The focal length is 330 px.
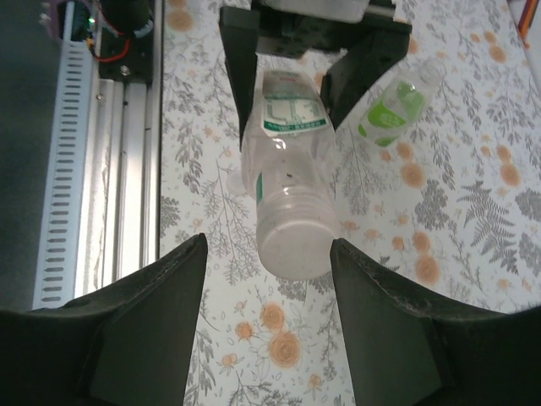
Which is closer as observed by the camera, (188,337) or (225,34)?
(188,337)

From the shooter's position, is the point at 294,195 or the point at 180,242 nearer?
the point at 294,195

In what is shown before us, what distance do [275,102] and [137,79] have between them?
317 millimetres

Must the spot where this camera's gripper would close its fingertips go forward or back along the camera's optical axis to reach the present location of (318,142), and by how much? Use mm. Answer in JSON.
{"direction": "forward", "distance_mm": 54}

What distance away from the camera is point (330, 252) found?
151 millimetres

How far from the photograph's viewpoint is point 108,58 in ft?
1.476

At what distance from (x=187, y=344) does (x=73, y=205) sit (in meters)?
0.358

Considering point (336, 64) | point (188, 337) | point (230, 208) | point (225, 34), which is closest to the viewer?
point (188, 337)

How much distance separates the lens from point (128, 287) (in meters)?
0.088

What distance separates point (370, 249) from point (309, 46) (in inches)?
12.68

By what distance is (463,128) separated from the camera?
57.8cm

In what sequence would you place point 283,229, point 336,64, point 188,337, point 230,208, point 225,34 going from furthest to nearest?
1. point 230,208
2. point 336,64
3. point 225,34
4. point 283,229
5. point 188,337

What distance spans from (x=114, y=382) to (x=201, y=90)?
0.469m

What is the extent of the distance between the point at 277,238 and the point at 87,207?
34.6 cm

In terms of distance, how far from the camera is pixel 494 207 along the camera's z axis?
54.2cm

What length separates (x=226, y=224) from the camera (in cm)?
43.6

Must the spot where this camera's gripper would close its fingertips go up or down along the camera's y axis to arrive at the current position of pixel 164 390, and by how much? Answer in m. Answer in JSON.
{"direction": "down", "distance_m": 0.034}

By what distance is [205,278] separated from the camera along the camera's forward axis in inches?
16.18

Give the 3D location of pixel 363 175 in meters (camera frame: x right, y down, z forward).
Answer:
(0.138, -0.040, 0.504)

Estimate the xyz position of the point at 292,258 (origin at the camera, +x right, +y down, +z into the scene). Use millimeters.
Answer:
(9, 26, 152)

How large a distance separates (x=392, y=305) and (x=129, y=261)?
382 millimetres

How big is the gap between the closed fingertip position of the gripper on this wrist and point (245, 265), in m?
0.286

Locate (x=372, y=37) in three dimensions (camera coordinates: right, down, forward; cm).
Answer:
(5.6, -9.2, 18.4)

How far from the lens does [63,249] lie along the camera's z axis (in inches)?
15.18

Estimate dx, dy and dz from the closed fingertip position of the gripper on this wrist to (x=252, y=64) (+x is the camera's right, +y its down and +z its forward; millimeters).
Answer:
(-11, -104, 56)

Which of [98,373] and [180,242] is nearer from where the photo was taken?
[98,373]

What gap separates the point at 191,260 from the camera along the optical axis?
0.395 ft
